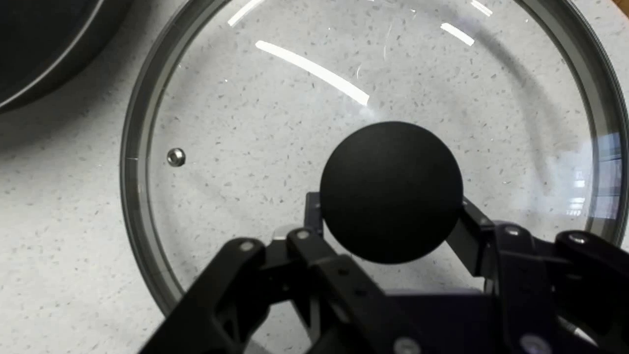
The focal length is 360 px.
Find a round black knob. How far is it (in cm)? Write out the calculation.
Position in the image: (391, 181)
Edges: (320, 192), (462, 192)
Apparent size = 462 - 320 = 142 px
True size: about 5.8 cm
Distance from the camera = focal length * true size / apparent size = 360 * 5.8 / 142 = 14.7 cm
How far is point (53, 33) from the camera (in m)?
0.221
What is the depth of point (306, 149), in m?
0.247
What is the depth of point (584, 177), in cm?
26.0
